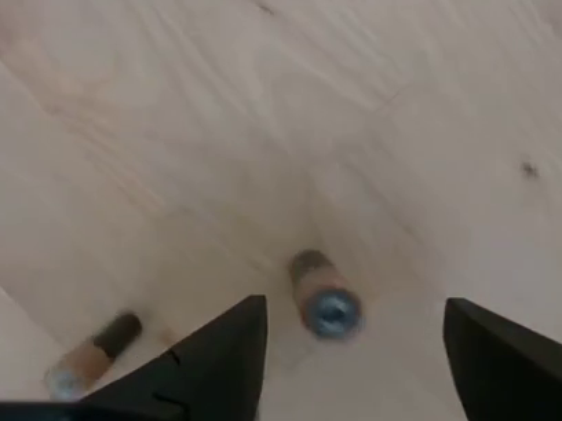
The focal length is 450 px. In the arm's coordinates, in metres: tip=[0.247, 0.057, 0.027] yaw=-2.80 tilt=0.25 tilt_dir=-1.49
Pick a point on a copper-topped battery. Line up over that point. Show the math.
Copper-topped battery: at (334, 293)
Spot straight below the gripper: (347, 288)
Offset right in the picture ≈ -0.004 m
Offset up in the picture ≈ -0.001 m
Picture right, in the arm's axes = (cos(yaw), sin(yaw)) = (cos(-2.80), sin(-2.80)) = (-0.942, -0.335)
Picture up, in the arm's axes = (-sin(yaw), cos(yaw)) = (0.335, -0.942)
Move = offset right * picture right + offset up * picture up = -0.004 * (-0.942, -0.335) + (-0.001) * (0.335, -0.942) = (0.003, 0.002) m
Target = tip + move = (0.247, 0.057) + (0.003, 0.002) = (0.250, 0.059) m
Distance to move = sqrt(0.003^2 + 0.002^2) = 0.004 m
Already lined up (within 0.02 m)? 0.004 < 0.02, so yes
